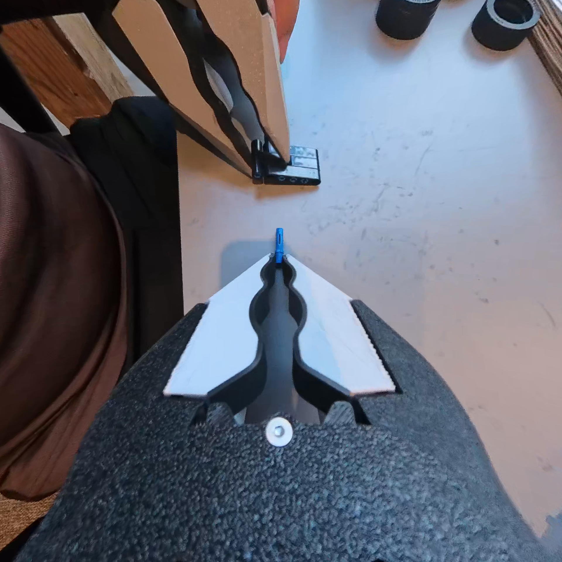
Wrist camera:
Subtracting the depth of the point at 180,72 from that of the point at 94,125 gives 6 in.
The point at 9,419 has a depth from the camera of 6 in.
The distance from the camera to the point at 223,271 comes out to 6 in.
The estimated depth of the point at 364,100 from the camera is 7 in.
